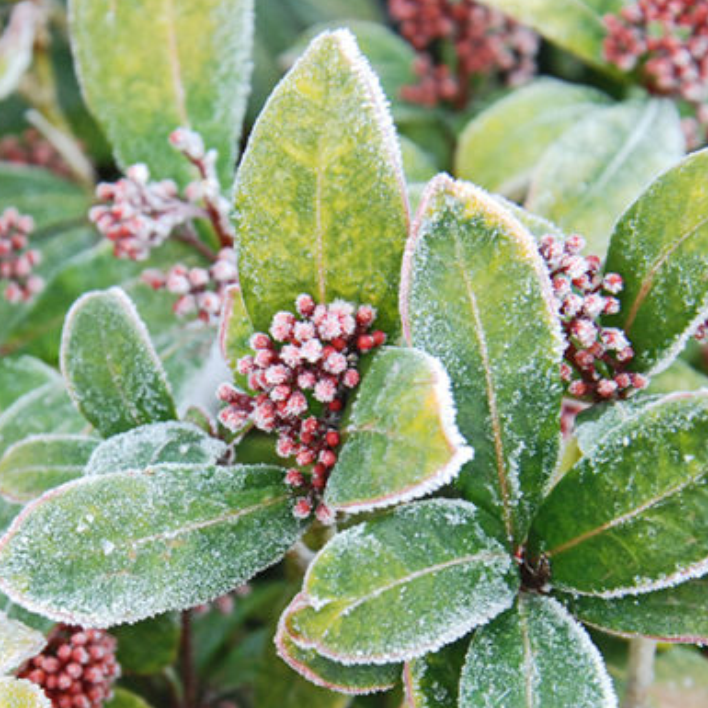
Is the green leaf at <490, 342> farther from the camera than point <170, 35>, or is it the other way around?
Point <170, 35>
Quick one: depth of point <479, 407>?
Approx. 382 mm
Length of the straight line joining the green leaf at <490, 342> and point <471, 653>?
Approx. 62 mm
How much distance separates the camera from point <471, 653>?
Approx. 381 mm
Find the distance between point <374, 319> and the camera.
Approx. 392 mm
